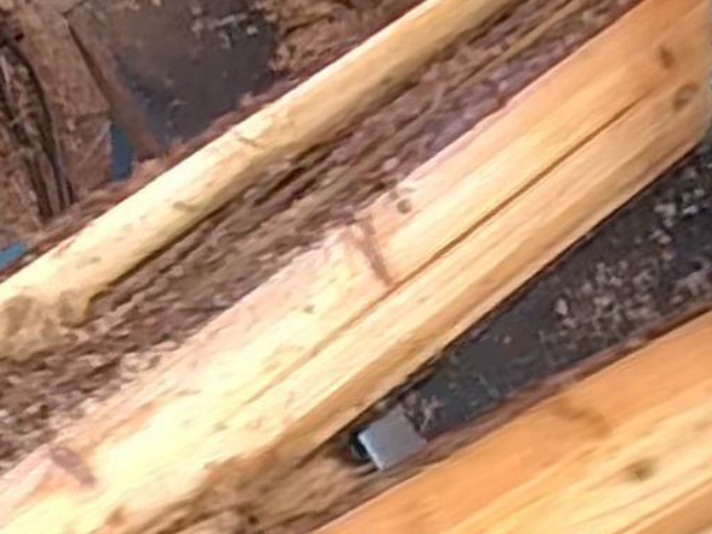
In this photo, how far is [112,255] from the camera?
38.6 centimetres

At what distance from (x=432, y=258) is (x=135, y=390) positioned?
139 mm

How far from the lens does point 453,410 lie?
472 millimetres

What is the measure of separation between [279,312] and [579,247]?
174 millimetres

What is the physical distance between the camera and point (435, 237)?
1.426 ft

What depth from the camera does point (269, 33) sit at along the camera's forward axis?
0.531 meters

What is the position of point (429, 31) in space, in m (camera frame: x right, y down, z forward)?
(0.026, -0.093, 0.454)

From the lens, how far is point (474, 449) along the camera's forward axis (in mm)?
428

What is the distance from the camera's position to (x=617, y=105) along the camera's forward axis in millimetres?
480

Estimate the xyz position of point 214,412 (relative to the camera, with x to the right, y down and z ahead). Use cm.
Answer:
(-5.3, 5.4, 38.8)

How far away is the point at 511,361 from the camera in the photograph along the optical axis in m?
0.484

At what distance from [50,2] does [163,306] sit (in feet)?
3.927

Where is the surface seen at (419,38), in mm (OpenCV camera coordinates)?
(22, -90, 452)

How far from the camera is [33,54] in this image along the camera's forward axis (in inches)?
56.25

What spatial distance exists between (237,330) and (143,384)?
0.135ft

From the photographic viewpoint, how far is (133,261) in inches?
15.44
